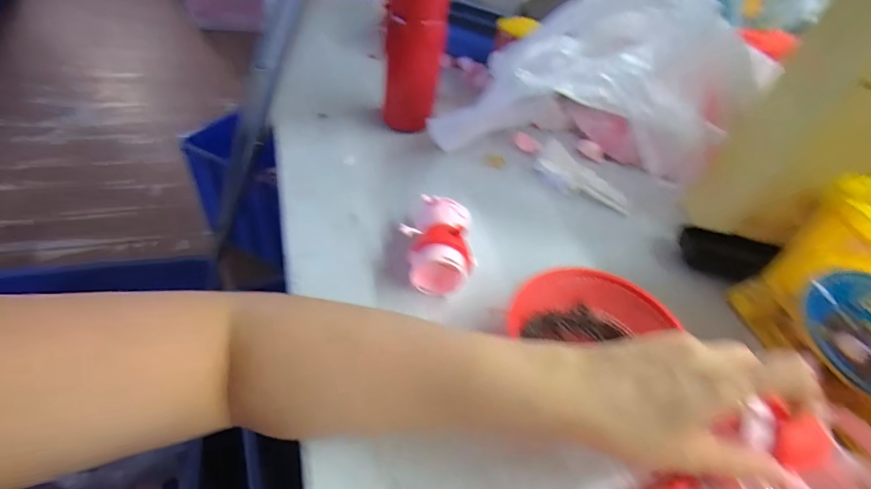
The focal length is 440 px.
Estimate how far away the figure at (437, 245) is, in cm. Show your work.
Edges: (436, 195), (436, 296)
Physical size ≈ 9.3 cm
Apparent size = 296 - 195 = 101 px
Distance from the camera = focal length * physical size / apparent size = 440 * 9.3 / 101 = 40.5 cm
